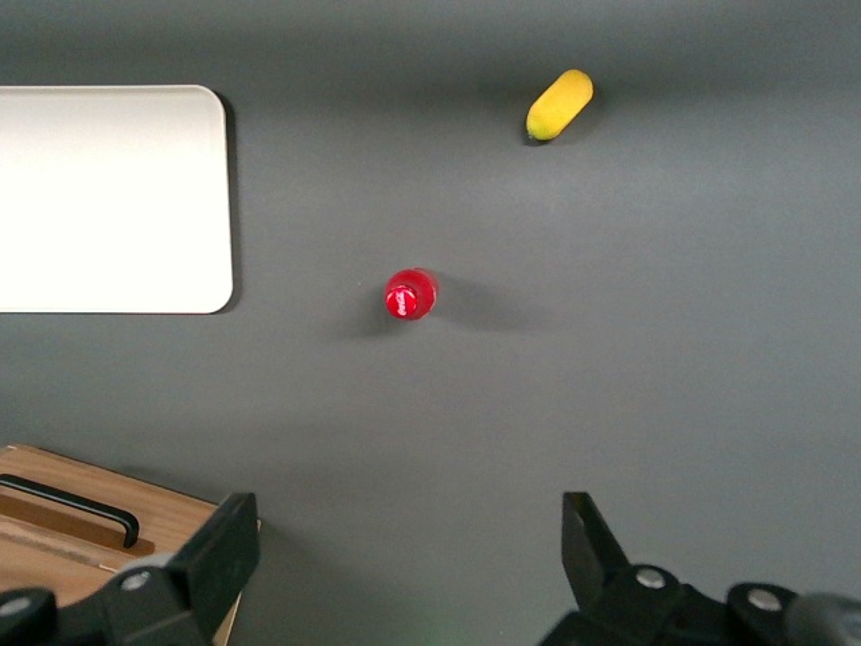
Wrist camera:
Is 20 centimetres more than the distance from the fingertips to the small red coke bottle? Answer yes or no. no
